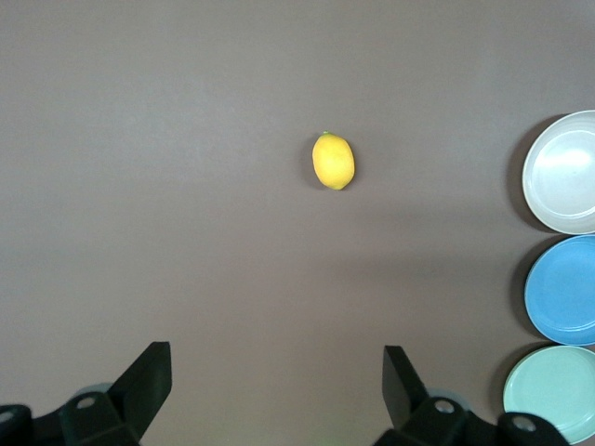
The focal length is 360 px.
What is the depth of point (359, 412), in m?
0.67
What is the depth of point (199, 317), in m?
0.65
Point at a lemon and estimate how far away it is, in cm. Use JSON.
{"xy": [331, 152], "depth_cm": 54.8}
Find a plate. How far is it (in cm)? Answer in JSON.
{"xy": [559, 169], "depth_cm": 58.9}
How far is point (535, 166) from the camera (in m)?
0.59
